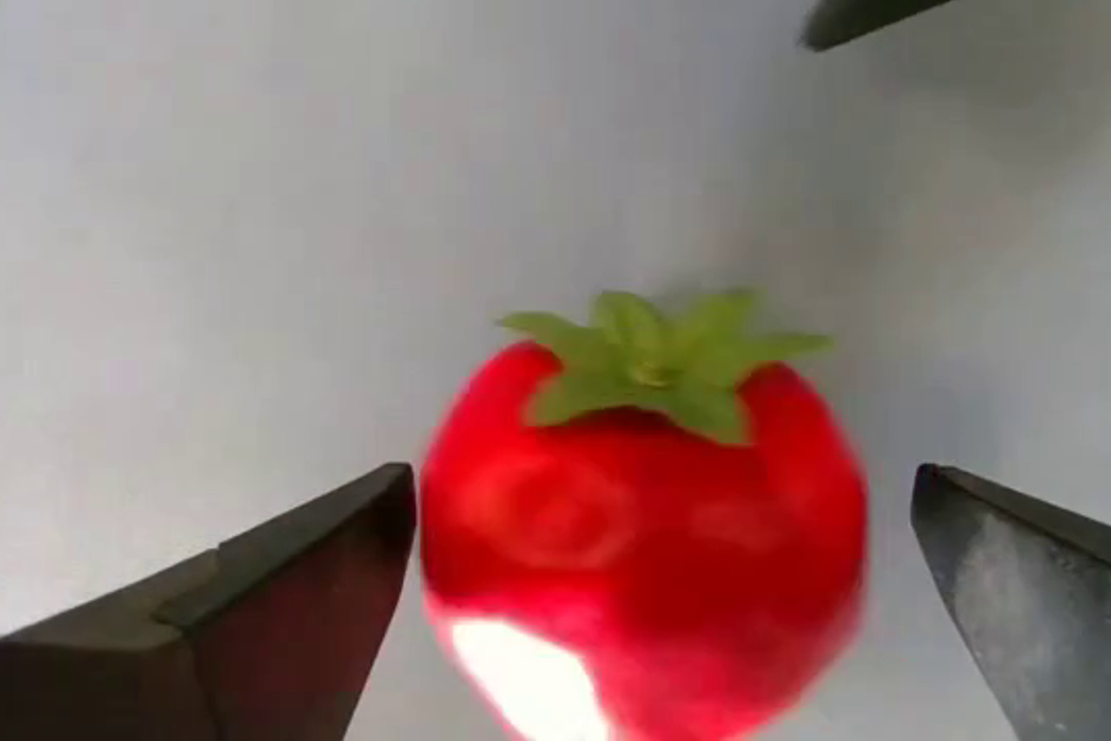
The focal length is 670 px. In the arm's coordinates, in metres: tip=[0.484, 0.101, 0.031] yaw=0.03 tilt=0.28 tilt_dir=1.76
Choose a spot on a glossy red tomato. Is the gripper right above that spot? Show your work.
Glossy red tomato: at (644, 555)
Spot straight below the gripper: (669, 493)
Error right in the picture ≈ -0.004 m
Error up in the picture ≈ -0.003 m
Picture right, in the arm's axes = (cos(yaw), sin(yaw)) = (cos(0.03), sin(0.03)) = (1.000, 0.030)
Picture up, in the arm's axes = (-sin(yaw), cos(yaw)) = (-0.030, 1.000)
Move = error right * picture right + error up * picture up = -0.004 * (1.000, 0.030) + (-0.003) * (-0.030, 1.000) = (-0.004, -0.003) m
Target = tip + move = (0.484, 0.101) + (-0.004, -0.003) = (0.480, 0.098) m
Length of the move = sqrt((-0.004)^2 + (-0.003)^2) = 0.005 m
Lined up (within 0.02 m)? 0.005 < 0.02, so yes
